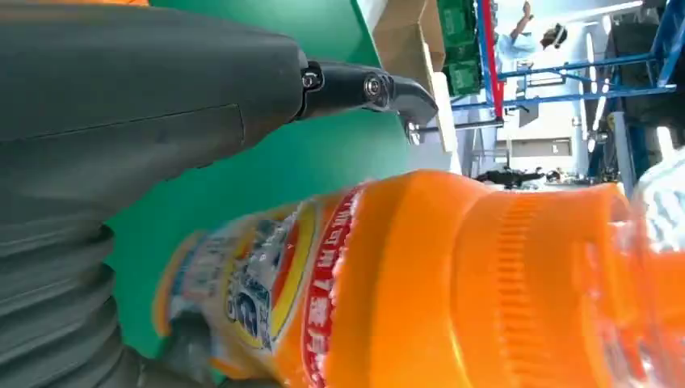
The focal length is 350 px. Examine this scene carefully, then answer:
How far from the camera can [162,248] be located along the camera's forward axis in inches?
14.47

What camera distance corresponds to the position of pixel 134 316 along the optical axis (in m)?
0.338
